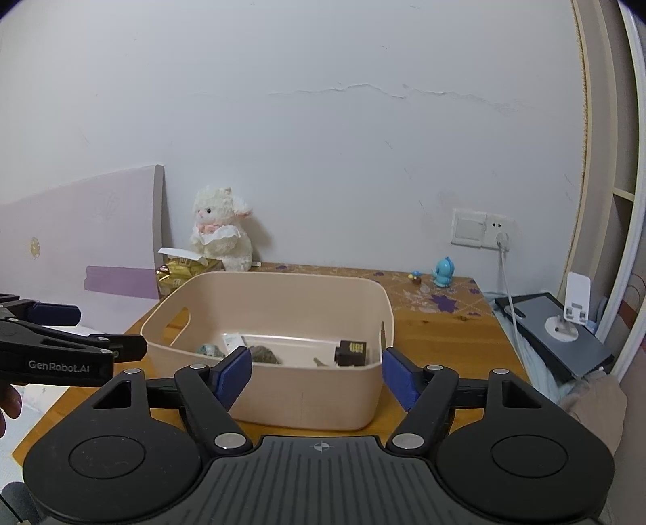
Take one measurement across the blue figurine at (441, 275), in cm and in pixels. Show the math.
True size ≈ 7.3 cm
Endpoints: (438, 286), (447, 256)
Size in pixels = sqrt((447 - 438)^2 + (286 - 256)^2) = 31 px
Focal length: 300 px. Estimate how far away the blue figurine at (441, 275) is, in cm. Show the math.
Depth = focal length * true size / size in pixels = 300 * 7.3 / 31 = 70.6 cm
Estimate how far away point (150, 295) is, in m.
0.771
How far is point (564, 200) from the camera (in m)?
0.598
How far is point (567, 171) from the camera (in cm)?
56.2
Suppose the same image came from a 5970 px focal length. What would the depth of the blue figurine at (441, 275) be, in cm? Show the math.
Depth = focal length * true size / size in pixels = 5970 * 7.3 / 31 = 1405.8 cm
